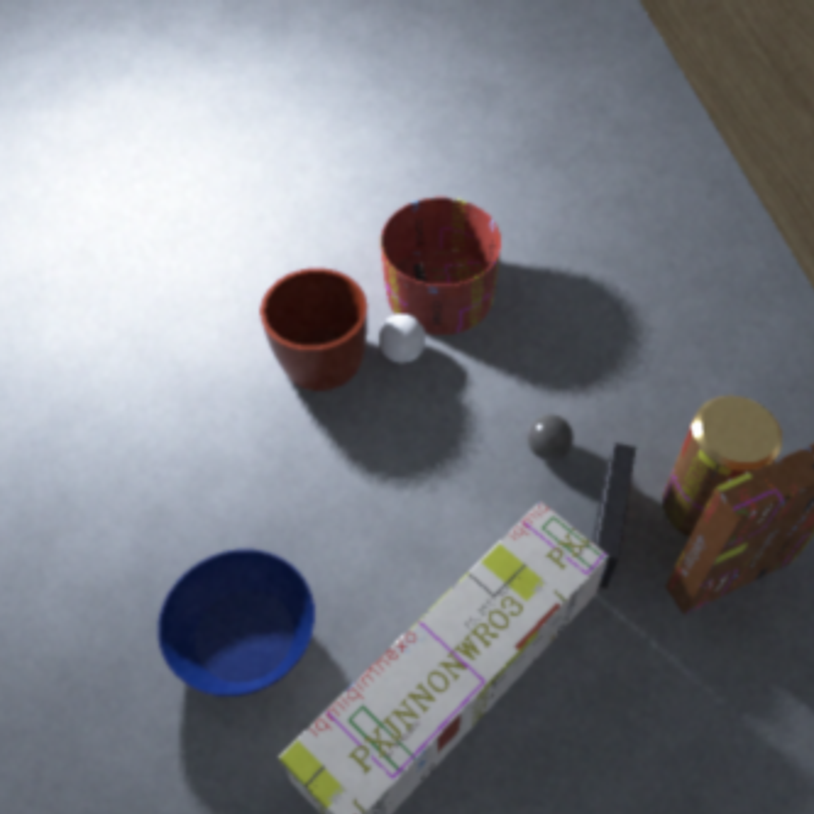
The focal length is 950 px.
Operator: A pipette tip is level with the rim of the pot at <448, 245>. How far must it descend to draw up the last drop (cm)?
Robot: 6
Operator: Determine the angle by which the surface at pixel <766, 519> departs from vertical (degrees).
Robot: 1
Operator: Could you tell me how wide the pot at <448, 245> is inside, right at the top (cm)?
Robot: 11
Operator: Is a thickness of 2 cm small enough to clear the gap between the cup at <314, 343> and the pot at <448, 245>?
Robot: yes
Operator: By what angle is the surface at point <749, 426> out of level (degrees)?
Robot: 0
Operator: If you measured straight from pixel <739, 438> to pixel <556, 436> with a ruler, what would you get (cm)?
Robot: 16
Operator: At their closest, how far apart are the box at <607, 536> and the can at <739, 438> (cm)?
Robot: 3
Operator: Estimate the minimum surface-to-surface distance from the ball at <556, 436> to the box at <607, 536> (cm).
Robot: 3
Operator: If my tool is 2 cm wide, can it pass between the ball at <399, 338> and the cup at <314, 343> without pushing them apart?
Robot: no
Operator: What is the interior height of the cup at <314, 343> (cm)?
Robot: 7
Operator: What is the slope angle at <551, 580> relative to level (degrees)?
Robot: 0
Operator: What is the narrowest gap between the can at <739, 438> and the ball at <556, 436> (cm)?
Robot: 8
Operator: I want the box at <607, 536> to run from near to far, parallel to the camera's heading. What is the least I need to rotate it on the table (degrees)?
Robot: 17
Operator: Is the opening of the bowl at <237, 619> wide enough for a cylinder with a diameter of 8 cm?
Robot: yes
